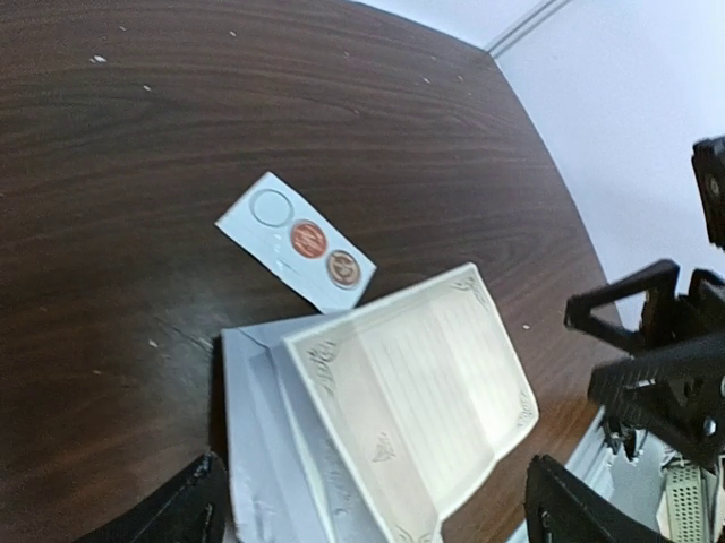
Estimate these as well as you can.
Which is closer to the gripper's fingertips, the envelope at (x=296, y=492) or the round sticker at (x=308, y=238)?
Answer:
envelope
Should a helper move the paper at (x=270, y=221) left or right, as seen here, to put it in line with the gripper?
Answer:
right
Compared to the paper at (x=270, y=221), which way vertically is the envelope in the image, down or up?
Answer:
down
